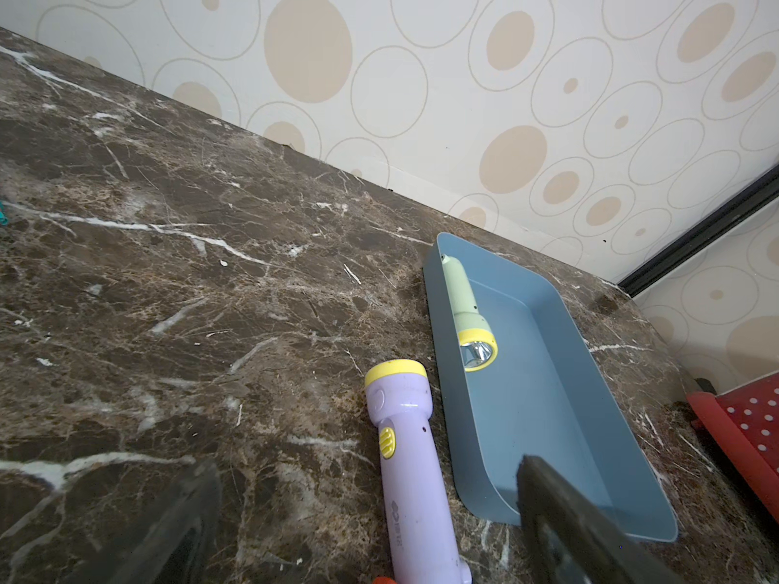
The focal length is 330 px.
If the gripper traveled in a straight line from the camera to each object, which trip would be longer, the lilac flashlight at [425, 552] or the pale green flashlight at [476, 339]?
the pale green flashlight
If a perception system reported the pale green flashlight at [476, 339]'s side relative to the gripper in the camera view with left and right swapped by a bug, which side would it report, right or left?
left
